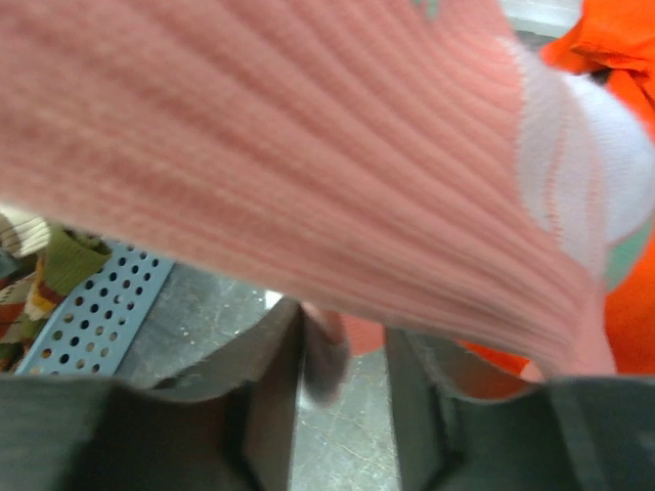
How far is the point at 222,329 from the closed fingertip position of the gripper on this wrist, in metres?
0.253

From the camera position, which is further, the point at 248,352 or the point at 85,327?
the point at 85,327

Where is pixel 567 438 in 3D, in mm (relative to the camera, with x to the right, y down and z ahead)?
(20, 16, 35)

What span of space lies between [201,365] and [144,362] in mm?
351

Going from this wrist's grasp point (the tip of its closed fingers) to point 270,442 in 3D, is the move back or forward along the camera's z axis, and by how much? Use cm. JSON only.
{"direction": "back", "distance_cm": 5.4}

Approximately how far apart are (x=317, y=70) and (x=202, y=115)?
2.0 cm

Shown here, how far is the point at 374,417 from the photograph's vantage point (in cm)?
28.5

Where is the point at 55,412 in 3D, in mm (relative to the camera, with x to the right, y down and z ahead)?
(-20, 12, 34)

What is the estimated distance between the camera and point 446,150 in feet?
0.279

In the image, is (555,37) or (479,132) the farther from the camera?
(555,37)

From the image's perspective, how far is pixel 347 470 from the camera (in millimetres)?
276

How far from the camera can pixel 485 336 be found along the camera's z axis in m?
0.094

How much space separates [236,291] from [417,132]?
0.331m

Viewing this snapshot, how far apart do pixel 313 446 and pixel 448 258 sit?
0.816ft

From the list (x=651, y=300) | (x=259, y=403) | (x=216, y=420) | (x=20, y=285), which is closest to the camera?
(x=216, y=420)

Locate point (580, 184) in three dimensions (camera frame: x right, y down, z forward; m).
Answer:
(0.061, -0.015, 0.103)

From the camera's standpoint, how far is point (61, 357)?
1.187 ft

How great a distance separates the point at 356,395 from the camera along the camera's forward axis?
29.7cm

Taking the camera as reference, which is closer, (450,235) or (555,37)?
(450,235)

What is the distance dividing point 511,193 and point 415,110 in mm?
30

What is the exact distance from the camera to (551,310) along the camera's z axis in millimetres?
100

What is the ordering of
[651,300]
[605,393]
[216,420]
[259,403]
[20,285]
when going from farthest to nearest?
[20,285]
[651,300]
[259,403]
[216,420]
[605,393]

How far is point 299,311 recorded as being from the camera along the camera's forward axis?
123 millimetres

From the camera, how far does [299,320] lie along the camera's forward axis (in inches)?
4.82

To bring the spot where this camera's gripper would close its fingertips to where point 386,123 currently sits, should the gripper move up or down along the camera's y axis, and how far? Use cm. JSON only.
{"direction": "up", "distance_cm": 3.9}

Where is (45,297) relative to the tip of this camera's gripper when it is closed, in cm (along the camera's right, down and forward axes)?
(-21.7, 2.2, 19.0)
